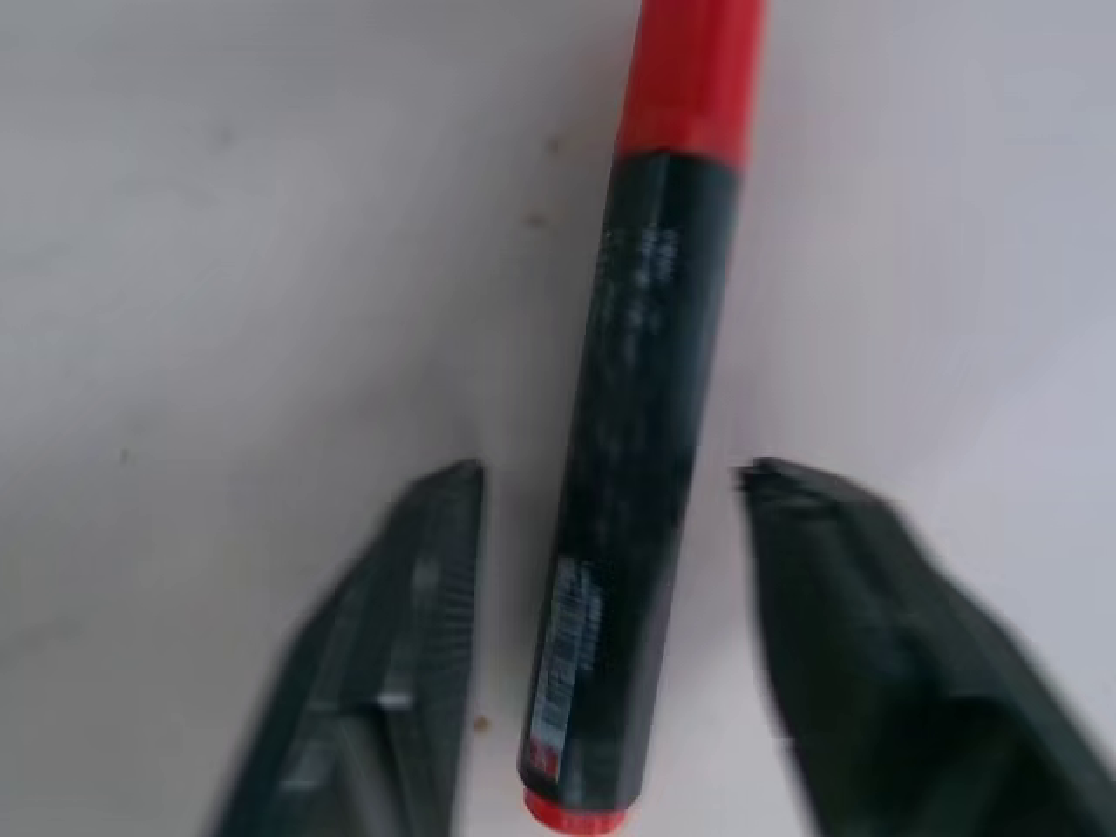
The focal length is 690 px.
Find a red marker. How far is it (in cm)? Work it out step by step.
Pixel: (691, 82)
Endpoints: (575, 402), (699, 422)
Size in pixels = √((699 − 575)² + (422 − 402)²) = 126 px
Actual size ≈ 1.7 cm
Distance from the camera = focal length × actual size / size in pixels = 690 × 1.7 / 126 = 9.3 cm
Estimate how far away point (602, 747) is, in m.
0.09
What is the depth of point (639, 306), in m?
0.09
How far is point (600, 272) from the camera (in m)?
0.09
